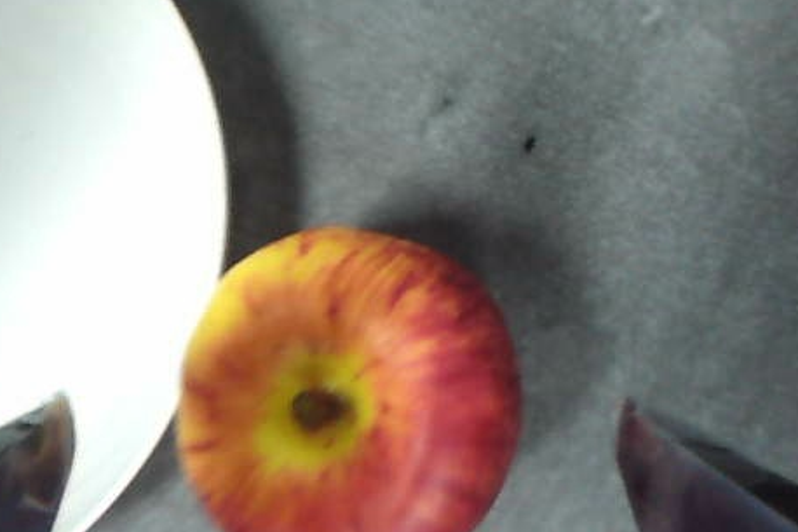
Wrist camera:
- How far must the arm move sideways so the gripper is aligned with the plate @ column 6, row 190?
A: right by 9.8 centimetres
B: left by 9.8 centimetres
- B
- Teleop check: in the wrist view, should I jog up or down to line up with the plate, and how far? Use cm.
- up by 1.1 centimetres
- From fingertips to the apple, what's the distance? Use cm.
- 1.0 centimetres
